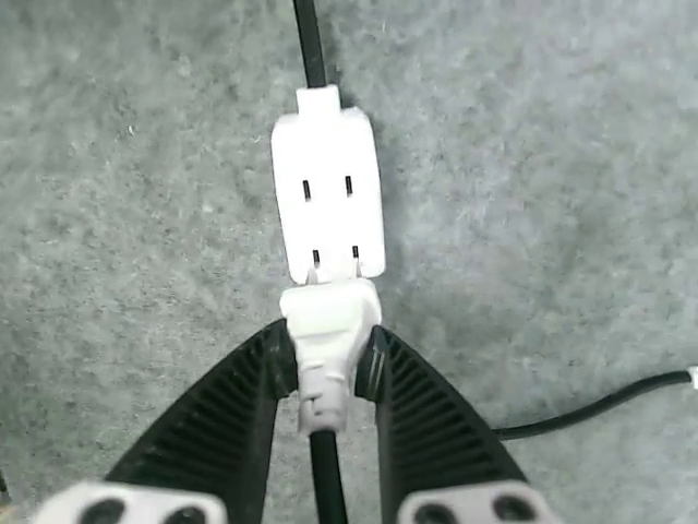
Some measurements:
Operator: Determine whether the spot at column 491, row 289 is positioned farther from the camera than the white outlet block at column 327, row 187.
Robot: Yep
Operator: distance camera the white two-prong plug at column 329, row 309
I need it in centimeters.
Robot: Roughly 12 cm.
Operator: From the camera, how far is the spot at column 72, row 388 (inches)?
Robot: Maybe 8 in.
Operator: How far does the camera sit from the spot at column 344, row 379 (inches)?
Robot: Somewhere near 5 in.
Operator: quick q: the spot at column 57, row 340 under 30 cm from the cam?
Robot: Yep
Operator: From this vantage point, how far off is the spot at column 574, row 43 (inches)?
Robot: The depth is 6 in.
